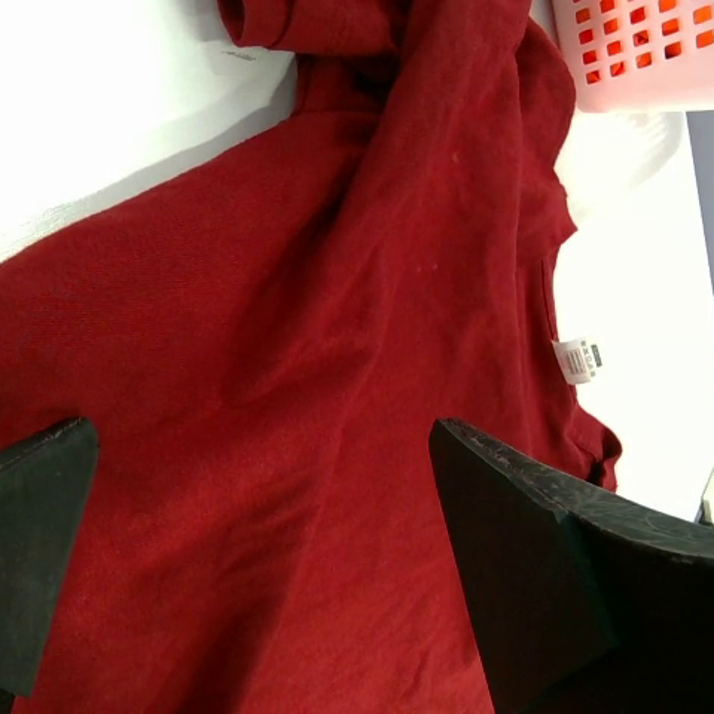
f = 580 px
> In the camera view, which horizontal direction from the small white tag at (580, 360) is the gripper in?
left
> So to get the white lattice basket at (637, 55) to the red cloth at (264, 327), are we moving it closer to the camera or farther from the camera?
closer
> Hey, are your fingertips off to the right of the white lattice basket at (637, 55)?
no
> Which way across the photo must the white lattice basket at (637, 55) be dragged so that it reaches the red cloth at (264, 327)? Answer right or left.
left
> If a person carried the small white tag to the red cloth at (264, 327), would they be moving it farther from the camera or closer to the camera?
closer
> In the image, to move the small white tag to the white lattice basket at (637, 55), is the direction down or up?
up
> Judging by the image, which way, down or up, should the red cloth at (264, 327) go to reach the white lattice basket at (637, 55)?
up
